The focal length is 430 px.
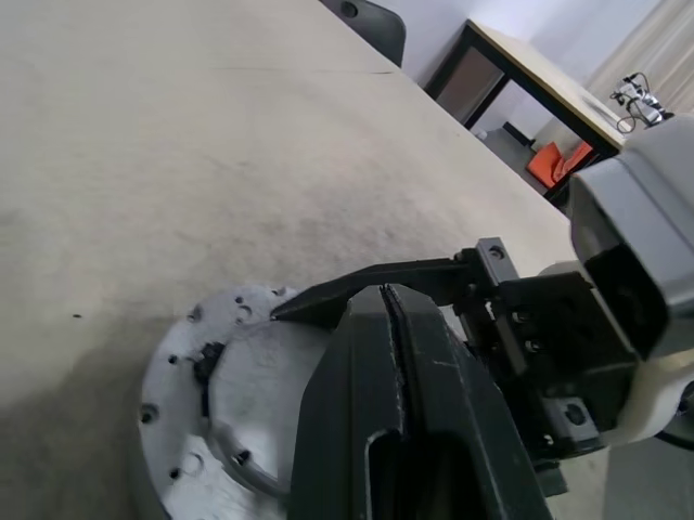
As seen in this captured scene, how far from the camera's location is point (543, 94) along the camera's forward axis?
111.9 centimetres

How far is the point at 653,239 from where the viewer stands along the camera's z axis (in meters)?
0.086

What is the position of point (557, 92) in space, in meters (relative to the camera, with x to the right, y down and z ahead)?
(0.549, -0.443, 1.105)

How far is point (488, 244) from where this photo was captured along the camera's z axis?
0.129m

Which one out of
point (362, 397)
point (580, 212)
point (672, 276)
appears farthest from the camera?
point (580, 212)

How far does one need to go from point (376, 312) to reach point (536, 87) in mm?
1248

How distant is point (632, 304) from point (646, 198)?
2.4 cm

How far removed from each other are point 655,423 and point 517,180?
0.362 m

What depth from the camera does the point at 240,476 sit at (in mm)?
102

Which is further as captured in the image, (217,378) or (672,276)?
(217,378)

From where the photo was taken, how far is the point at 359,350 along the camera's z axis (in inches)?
2.63

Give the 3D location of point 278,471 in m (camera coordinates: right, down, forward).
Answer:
(-0.016, 0.049, 0.098)

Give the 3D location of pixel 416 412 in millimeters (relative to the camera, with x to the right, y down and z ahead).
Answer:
(9, 21, 58)

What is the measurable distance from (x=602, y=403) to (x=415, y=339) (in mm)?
73

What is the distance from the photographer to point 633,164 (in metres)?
0.093

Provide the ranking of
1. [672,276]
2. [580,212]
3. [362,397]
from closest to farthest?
1. [362,397]
2. [672,276]
3. [580,212]

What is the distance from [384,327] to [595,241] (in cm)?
6.2

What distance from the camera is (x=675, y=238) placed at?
84 millimetres

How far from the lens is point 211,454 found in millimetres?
104

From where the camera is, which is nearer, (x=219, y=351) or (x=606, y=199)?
(x=606, y=199)

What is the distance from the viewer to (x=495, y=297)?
0.393 feet

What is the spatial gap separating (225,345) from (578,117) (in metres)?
1.221
